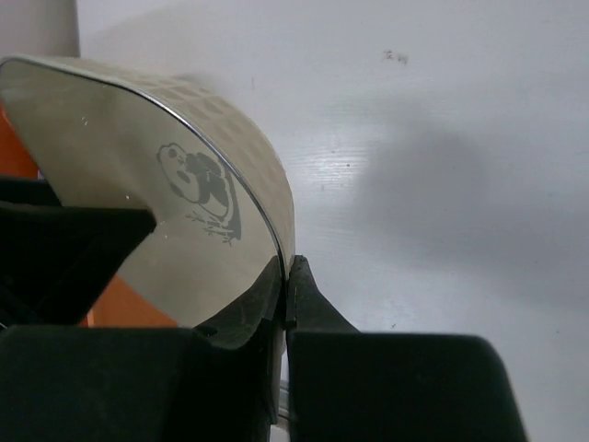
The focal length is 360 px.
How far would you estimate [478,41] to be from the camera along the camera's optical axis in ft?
1.03

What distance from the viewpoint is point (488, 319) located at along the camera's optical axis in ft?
1.11

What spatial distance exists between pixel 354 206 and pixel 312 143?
0.09 meters

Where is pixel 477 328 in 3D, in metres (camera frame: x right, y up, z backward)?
(0.168, -0.106, -0.345)

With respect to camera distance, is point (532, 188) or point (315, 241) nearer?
point (532, 188)

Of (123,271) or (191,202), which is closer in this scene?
(191,202)

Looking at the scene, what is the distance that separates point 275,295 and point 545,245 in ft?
0.99

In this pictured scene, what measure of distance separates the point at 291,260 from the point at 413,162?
25.8cm

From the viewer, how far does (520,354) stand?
329 millimetres

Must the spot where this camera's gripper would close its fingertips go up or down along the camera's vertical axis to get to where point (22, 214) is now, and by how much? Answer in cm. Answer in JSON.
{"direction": "up", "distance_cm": 2.1}

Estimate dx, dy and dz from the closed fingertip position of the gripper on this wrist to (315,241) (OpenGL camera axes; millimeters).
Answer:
(21, -8, -275)

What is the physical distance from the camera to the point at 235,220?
7.44 inches

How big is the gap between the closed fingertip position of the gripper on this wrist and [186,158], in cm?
8.0

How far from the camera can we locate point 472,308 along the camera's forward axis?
34.5 cm

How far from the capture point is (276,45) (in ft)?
1.37

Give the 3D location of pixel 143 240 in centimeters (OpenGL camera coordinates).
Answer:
(-9.4, -1.3, -21.2)

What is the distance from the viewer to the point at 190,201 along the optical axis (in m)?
0.20

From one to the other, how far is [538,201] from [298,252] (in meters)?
0.25

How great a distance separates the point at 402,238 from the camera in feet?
1.22

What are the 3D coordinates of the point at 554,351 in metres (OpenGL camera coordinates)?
(0.222, -0.117, -0.314)

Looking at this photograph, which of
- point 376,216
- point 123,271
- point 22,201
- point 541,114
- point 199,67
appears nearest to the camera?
point 22,201

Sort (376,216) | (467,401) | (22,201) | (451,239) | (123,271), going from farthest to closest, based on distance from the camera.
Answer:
1. (376,216)
2. (451,239)
3. (123,271)
4. (22,201)
5. (467,401)

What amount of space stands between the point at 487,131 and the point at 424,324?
19.8 centimetres

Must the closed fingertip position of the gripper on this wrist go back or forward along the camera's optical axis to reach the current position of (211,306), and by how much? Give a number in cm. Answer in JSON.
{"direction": "forward", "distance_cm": 6.5}

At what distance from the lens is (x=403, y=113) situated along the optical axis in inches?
13.98

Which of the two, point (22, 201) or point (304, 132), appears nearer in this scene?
point (22, 201)

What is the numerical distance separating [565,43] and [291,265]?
12.09 inches
